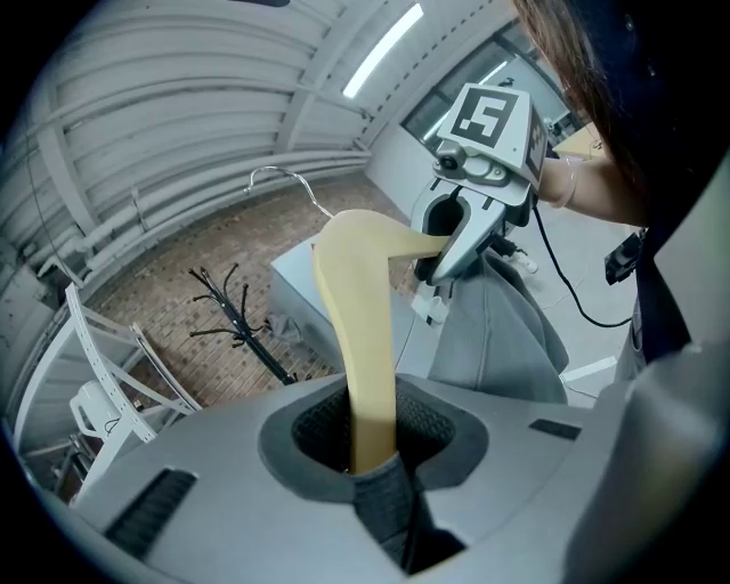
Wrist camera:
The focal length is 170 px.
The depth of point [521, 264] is 1248 mm.
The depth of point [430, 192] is 170 mm.
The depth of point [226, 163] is 1208 mm.
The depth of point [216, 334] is 934 mm.
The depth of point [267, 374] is 1040 mm.
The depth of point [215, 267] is 1083 mm.
